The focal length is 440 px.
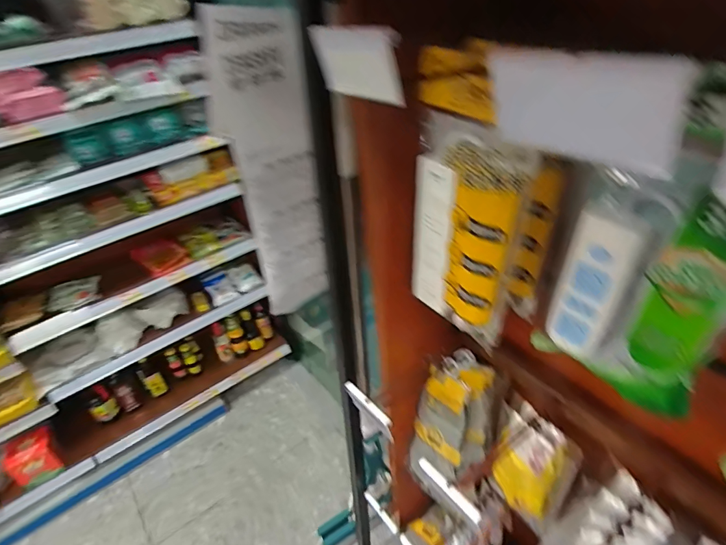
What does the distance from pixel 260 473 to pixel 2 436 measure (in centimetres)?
88.0

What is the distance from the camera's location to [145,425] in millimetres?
1792

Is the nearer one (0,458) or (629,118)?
(629,118)

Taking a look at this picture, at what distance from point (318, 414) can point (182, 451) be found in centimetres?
58.4

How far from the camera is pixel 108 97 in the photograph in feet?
4.009

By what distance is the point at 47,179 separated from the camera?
1260 millimetres

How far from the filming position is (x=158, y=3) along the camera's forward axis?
3.823ft

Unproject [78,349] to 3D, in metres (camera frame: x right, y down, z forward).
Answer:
(-1.042, 0.280, 1.614)

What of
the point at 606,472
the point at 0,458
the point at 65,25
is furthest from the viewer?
the point at 0,458

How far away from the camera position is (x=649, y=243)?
0.372 meters

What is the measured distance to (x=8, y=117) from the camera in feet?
3.706

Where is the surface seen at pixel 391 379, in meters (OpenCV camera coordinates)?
(0.046, 0.171, 0.699)

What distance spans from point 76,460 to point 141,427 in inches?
9.07

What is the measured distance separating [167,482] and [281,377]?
24.84 inches

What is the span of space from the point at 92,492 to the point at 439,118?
6.434 ft

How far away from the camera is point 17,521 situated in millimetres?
1558

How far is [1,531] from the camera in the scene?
60.28 inches

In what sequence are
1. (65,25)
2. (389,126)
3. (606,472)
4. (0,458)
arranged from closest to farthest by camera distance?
(389,126) < (606,472) < (65,25) < (0,458)

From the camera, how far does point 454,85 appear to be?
1.287 ft

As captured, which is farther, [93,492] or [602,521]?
[93,492]

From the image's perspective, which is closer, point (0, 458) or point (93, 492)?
point (0, 458)

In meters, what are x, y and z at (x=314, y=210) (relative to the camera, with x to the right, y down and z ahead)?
(-0.055, -0.070, 0.496)

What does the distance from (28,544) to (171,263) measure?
3.839ft
